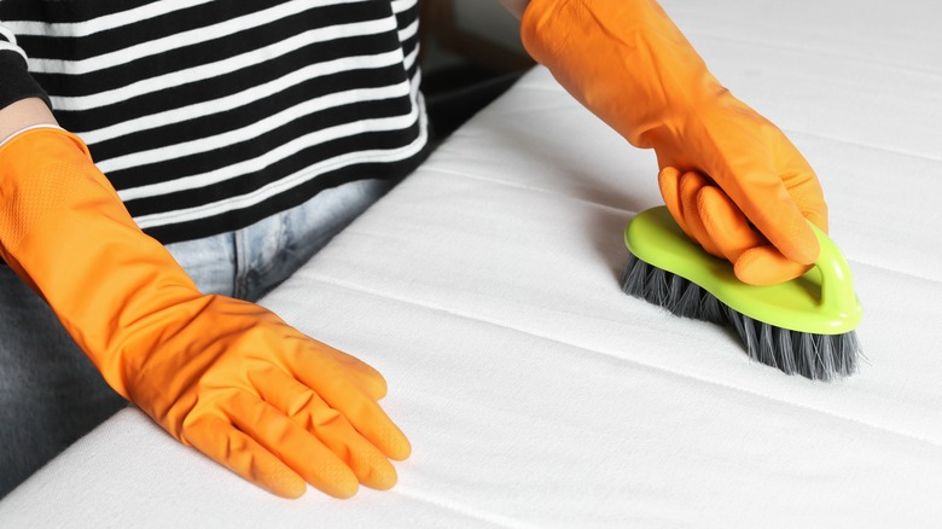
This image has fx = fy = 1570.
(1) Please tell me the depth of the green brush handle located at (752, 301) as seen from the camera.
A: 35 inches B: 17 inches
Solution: A
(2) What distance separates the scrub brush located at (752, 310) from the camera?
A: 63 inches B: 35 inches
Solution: B
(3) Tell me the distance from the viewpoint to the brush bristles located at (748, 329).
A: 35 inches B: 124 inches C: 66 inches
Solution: A
